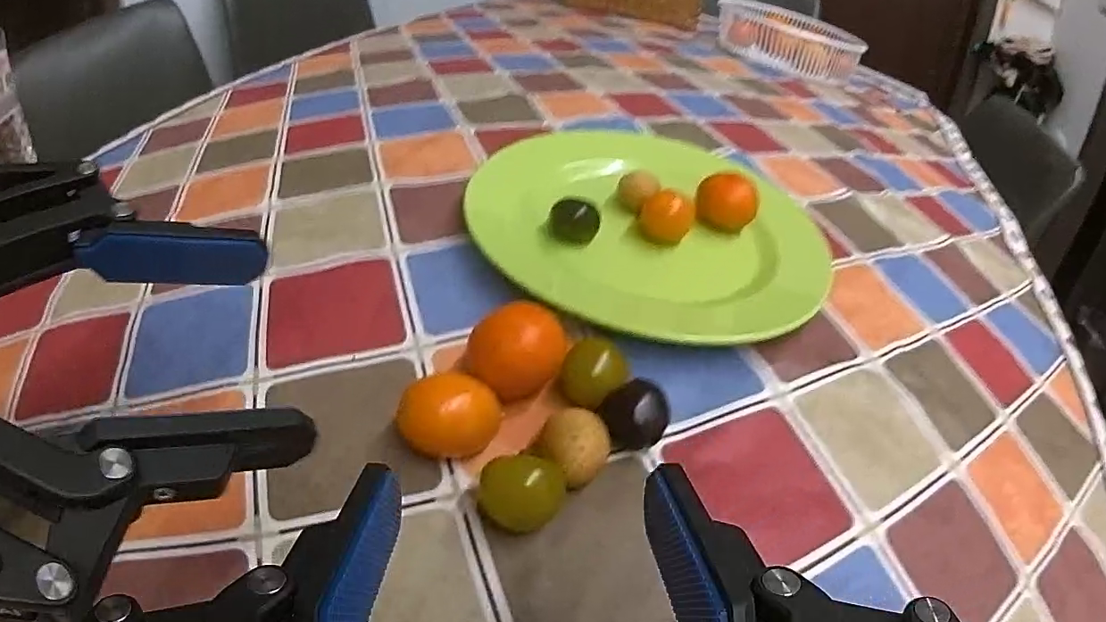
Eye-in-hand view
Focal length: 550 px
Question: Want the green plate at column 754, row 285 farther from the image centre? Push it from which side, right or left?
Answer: Left

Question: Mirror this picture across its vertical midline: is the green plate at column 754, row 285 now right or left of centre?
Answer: Left

